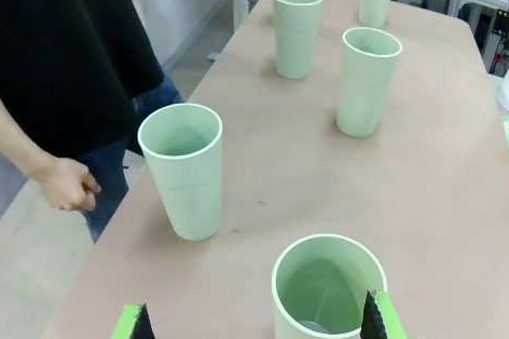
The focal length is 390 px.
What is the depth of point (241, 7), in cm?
141.0
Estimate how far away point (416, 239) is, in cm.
48.2
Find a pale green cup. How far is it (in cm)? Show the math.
Position in the image: (180, 135)
Opposite edges: (151, 172), (221, 172)
Size in the image = 221 - 151 = 70 px
Actual size ≈ 7.5 cm
Distance = focal length × actual size / size in the image = 390 × 7.5 / 70 = 41.8 cm
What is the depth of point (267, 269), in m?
0.467
